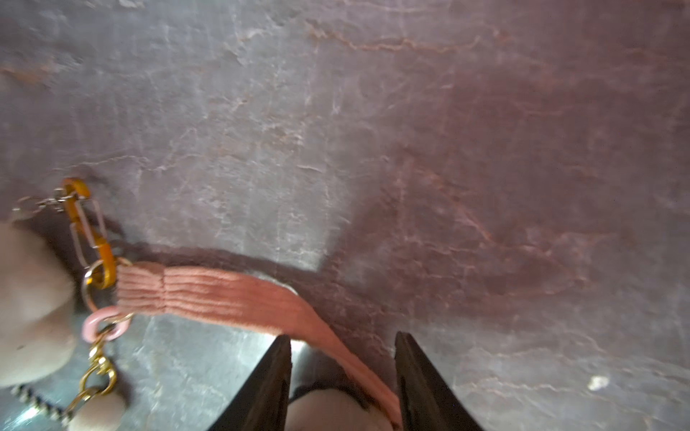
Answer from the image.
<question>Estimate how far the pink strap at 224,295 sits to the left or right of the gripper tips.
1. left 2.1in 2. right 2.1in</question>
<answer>1</answer>
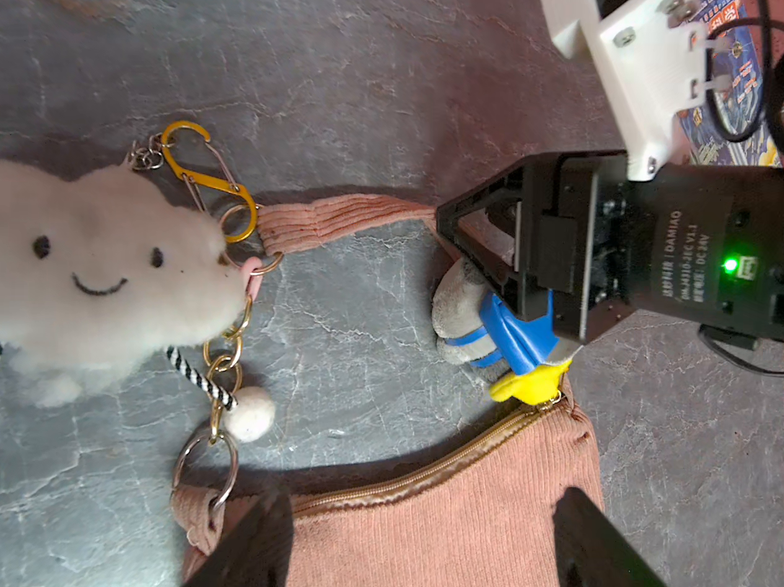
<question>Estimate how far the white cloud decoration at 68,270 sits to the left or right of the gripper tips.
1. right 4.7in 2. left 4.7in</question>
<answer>2</answer>
